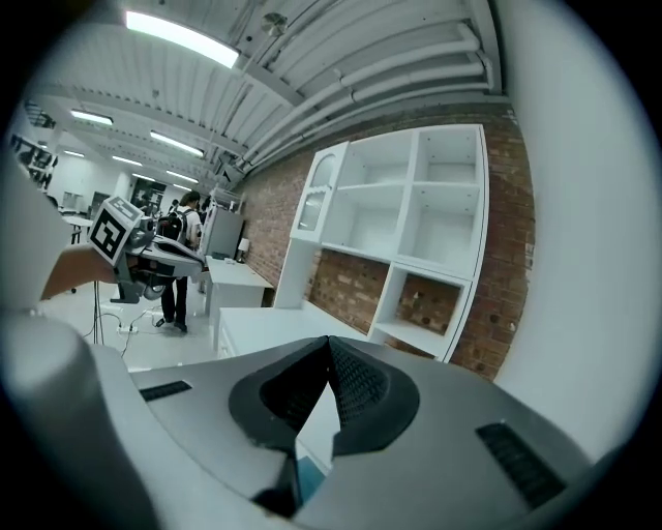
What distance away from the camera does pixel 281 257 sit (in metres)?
1.638

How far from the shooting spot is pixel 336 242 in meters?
0.932

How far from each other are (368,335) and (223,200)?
3371 mm

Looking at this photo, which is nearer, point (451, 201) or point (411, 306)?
point (451, 201)

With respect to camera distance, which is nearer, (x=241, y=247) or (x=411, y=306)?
(x=411, y=306)

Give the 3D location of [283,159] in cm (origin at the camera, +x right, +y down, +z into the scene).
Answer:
(-69.1, -157.8, 206.7)

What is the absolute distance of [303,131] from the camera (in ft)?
4.968

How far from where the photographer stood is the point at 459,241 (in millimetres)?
600

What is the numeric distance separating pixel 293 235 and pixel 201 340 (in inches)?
60.46

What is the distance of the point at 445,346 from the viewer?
41.1cm

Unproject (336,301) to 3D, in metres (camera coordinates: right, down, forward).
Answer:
(0.050, 0.267, 1.091)

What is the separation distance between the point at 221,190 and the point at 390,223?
10.477 ft

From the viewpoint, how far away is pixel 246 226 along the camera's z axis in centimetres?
252.6

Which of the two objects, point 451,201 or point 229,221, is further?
point 229,221

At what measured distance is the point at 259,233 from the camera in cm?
212.1

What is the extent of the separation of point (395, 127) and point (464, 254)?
42.98 inches

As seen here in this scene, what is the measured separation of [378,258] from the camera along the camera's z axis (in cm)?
67.6
